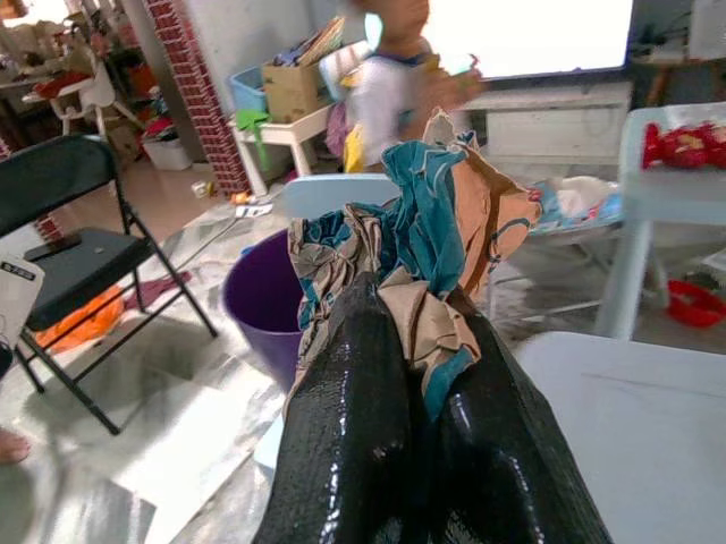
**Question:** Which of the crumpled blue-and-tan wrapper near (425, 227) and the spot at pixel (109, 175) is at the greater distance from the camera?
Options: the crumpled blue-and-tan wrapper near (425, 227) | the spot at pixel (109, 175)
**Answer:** the spot at pixel (109, 175)

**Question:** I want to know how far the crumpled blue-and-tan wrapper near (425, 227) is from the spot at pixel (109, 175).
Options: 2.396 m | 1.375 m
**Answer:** 1.375 m

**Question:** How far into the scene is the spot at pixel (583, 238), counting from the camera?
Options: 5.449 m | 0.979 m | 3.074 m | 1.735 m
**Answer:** 0.979 m

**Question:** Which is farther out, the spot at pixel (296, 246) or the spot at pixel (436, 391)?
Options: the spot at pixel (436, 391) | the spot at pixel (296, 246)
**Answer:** the spot at pixel (296, 246)

